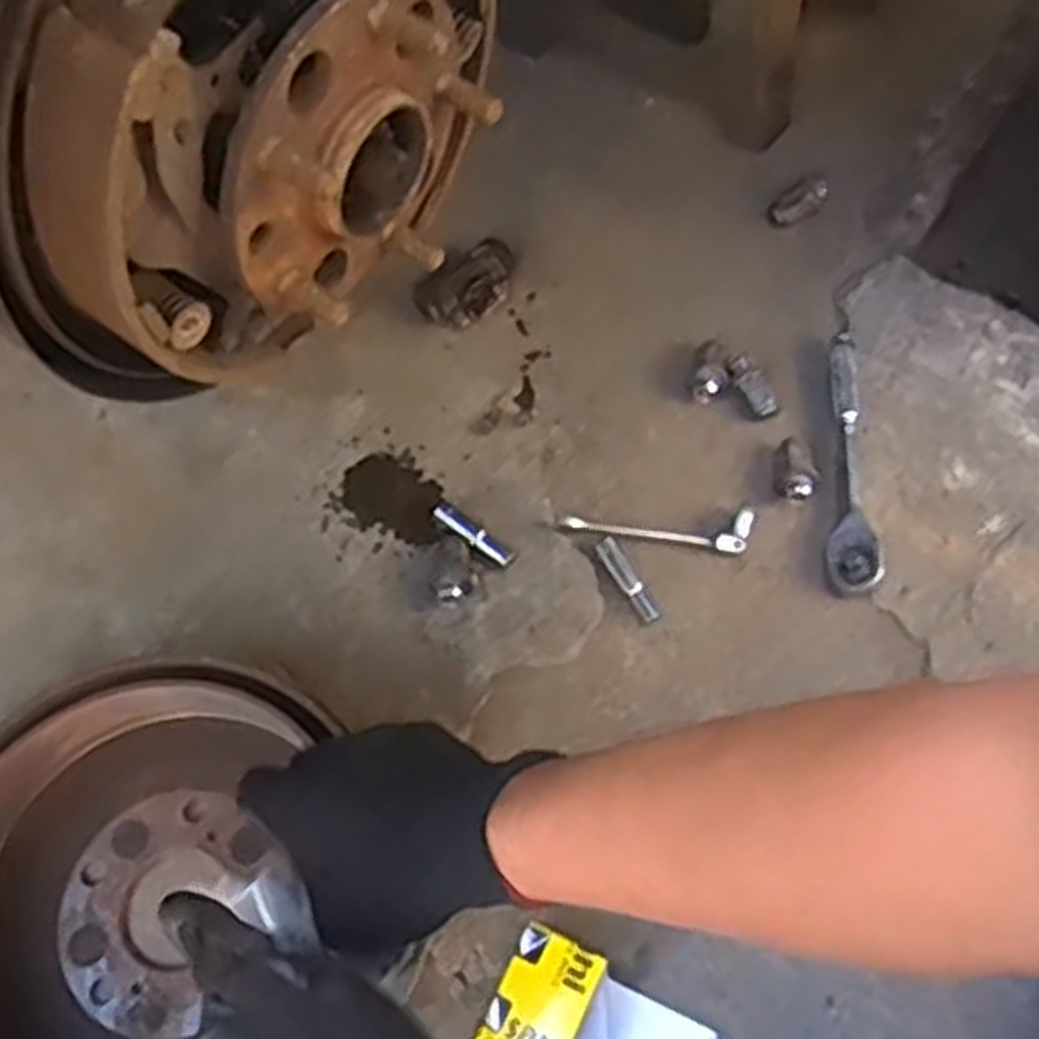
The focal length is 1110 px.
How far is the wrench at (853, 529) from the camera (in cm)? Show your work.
Edge pixels: (833, 338), (868, 593)
Actual span across the line of sight ≈ 17.7 cm
Span in pixels = √((868 - 833)² + (593 - 338)²) = 257 px
Depth = focal length · actual span / span in pixels = 1110 · 17.7 / 257 = 76.4 cm
